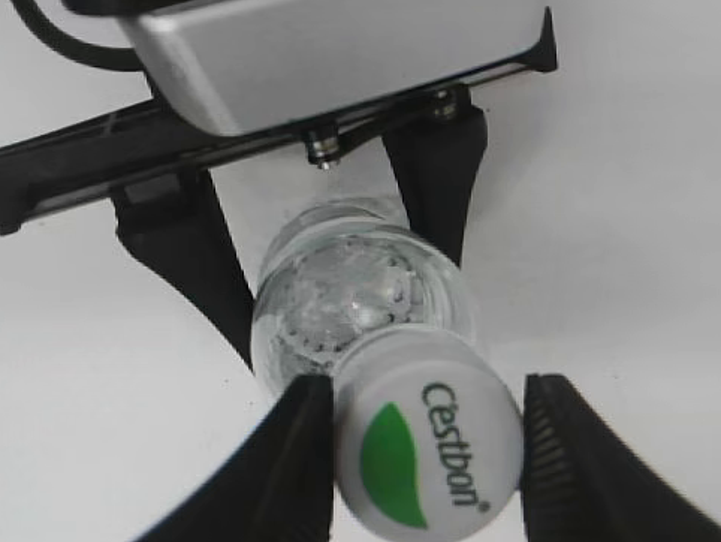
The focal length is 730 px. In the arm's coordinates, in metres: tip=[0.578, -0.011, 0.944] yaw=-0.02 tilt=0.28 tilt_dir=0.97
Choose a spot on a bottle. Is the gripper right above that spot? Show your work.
Bottle: pixel (364, 306)
Going straight down, the gripper lands at: (431, 431)
Error right in the picture ≈ -0.006 m
Error up in the picture ≈ 0.010 m
Picture right, in the arm's axes = (cos(yaw), sin(yaw)) = (cos(-0.02), sin(-0.02)) = (1.000, -0.020)
Picture up, in the arm's axes = (-sin(yaw), cos(yaw)) = (0.020, 1.000)
Move = error right × picture right + error up × picture up = -0.006 × (1.000, -0.020) + 0.010 × (0.020, 1.000) = (-0.006, 0.010) m
Goal = tip + move = (0.578, -0.011) + (-0.006, 0.010) = (0.572, -0.001) m
Length of the move = √((-0.006)² + 0.010²) = 0.012 m
Lined up (within 0.02 m)? 0.012 < 0.02, so yes
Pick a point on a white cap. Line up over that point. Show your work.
White cap: pixel (430, 440)
Going straight down, the gripper lands at: (431, 431)
Error right in the picture ≈ -0.002 m
Error up in the picture ≈ 0.003 m
Picture right, in the arm's axes = (cos(yaw), sin(yaw)) = (cos(-0.02), sin(-0.02)) = (1.000, -0.020)
Picture up, in the arm's axes = (-sin(yaw), cos(yaw)) = (0.020, 1.000)
Move = error right × picture right + error up × picture up = -0.002 × (1.000, -0.020) + 0.003 × (0.020, 1.000) = (-0.002, 0.003) m
Goal = tip + move = (0.578, -0.011) + (-0.002, 0.003) = (0.576, -0.008) m
Length of the move = √((-0.002)² + 0.003²) = 0.004 m
Lined up to begin with (within 0.02 m)? 0.004 < 0.02, so yes
